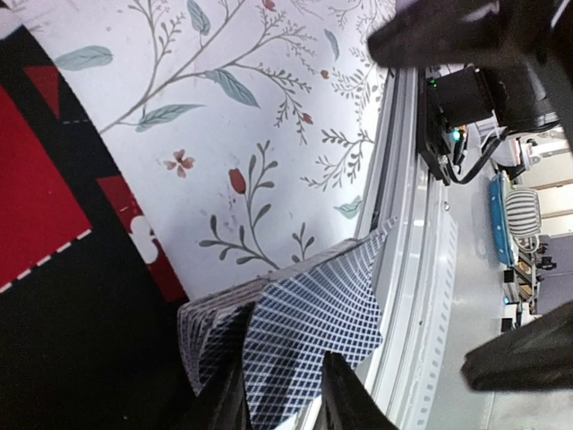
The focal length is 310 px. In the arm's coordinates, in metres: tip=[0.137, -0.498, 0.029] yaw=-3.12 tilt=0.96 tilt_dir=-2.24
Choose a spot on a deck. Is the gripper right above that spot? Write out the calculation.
Deck: at (304, 313)
Going straight down, the gripper lands at: (282, 365)
Error right in the picture: about 0.007 m
Error up in the picture: about 0.018 m
Picture right, in the arm's axes = (cos(yaw), sin(yaw)) = (cos(-3.12), sin(-3.12)) = (-1.000, -0.022)
Picture up, in the arm's axes = (-sin(yaw), cos(yaw)) = (0.022, -1.000)
Move = error right * picture right + error up * picture up = 0.007 * (-1.000, -0.022) + 0.018 * (0.022, -1.000) = (-0.007, -0.018) m
New position = tip + move = (0.137, -0.498) + (-0.007, -0.018) = (0.130, -0.516) m
Length of the move = sqrt((-0.007)^2 + (-0.018)^2) = 0.019 m
Lined up (within 0.02 m)? 0.019 < 0.02, so yes
